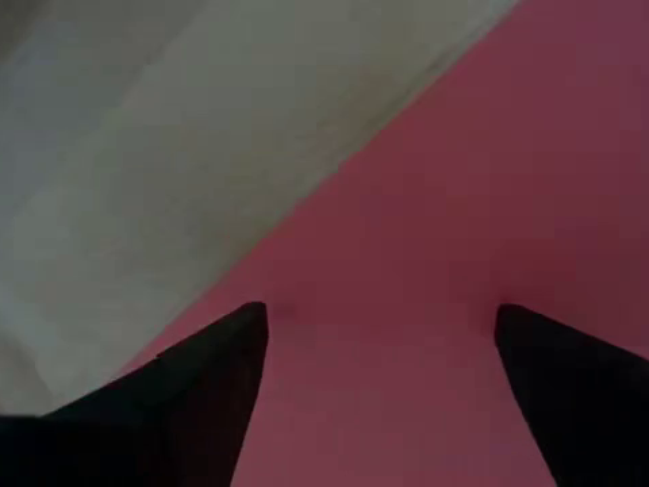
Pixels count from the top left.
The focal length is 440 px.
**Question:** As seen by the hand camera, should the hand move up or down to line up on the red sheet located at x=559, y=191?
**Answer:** Up

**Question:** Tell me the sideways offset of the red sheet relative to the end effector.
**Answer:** 4.0 cm to the right

